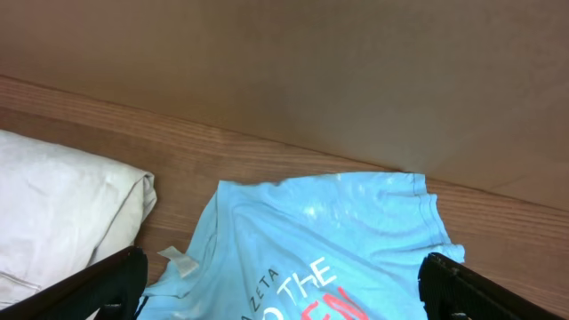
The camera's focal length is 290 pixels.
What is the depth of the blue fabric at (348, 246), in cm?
41.7
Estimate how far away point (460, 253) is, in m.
0.422
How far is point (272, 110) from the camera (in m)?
0.366
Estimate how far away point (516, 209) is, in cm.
46.6
